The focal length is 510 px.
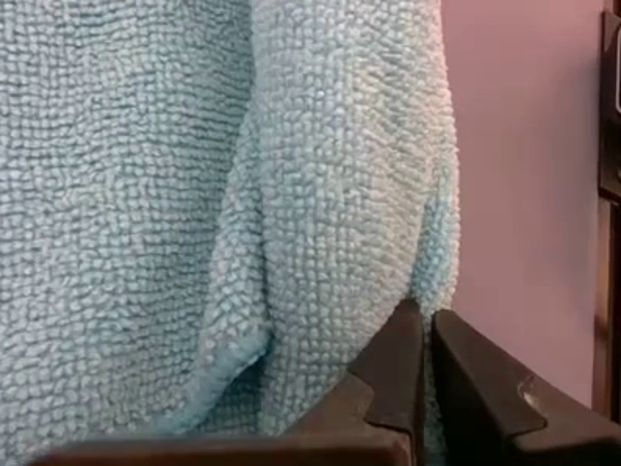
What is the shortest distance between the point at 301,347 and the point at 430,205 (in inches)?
1.57

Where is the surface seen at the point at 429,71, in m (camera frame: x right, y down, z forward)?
(0.025, -0.034, 0.105)

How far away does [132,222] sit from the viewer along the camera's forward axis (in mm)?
106

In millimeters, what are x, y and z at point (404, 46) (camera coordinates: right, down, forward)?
(20, -39, 104)

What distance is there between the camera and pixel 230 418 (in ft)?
0.345

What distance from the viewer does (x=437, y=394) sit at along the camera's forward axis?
3.49 inches

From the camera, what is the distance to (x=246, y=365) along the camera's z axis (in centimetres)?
9.8

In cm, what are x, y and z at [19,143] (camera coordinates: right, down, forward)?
(-5.4, -1.7, 10.3)

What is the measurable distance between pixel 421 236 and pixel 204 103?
0.184 ft

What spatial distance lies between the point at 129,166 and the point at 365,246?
0.051m

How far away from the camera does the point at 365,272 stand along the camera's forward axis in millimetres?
97

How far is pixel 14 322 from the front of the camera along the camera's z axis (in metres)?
0.095

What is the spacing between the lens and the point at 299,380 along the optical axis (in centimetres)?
9.6

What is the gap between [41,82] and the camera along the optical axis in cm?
10.7

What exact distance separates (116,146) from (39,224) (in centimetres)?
2.1

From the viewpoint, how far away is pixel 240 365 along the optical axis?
0.097 meters

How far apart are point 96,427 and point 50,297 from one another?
0.082 feet

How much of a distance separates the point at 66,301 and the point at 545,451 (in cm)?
8.6
